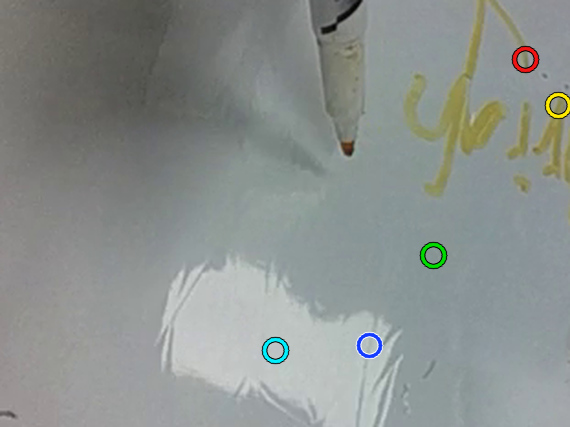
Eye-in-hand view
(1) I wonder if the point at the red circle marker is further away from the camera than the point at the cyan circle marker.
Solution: yes
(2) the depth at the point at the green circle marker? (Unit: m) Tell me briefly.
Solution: Approximately 0.15 meters.
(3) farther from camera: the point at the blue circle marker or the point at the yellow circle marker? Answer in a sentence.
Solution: The point at the yellow circle marker is farther.
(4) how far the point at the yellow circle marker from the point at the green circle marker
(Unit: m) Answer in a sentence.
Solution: It comes to 0.07 meters.
